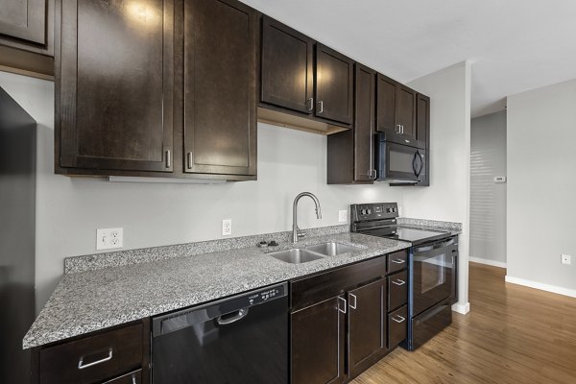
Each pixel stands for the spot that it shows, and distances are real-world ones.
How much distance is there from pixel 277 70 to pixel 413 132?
1.79 metres

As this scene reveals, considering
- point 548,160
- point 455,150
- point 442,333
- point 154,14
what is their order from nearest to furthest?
1. point 154,14
2. point 442,333
3. point 455,150
4. point 548,160

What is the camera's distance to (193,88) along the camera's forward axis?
134 centimetres

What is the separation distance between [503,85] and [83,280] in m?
4.70

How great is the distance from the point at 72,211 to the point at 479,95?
473cm

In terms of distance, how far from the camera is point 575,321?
259 centimetres

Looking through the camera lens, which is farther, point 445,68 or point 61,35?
point 445,68

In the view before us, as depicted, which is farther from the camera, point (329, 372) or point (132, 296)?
point (329, 372)

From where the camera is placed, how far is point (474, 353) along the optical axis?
2.08 meters

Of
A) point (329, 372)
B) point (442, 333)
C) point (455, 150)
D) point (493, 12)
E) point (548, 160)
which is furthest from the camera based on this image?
point (548, 160)

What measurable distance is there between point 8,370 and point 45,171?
85 centimetres

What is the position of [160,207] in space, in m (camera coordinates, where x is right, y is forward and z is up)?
(-0.78, 1.56, -0.10)

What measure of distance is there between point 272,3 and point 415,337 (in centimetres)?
285

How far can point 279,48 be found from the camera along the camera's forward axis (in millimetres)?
1689

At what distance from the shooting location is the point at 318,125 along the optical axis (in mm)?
2143

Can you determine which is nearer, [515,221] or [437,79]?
[437,79]

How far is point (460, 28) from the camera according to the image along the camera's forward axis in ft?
7.04

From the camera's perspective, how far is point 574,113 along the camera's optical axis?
10.2ft

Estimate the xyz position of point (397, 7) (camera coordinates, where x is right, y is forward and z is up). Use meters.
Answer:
(0.81, 1.88, 1.37)

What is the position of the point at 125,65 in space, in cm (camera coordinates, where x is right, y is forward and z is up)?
(-74, 116, 58)

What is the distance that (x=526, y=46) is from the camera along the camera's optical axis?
242cm

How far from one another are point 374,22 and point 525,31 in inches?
53.0

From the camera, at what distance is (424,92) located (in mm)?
3088
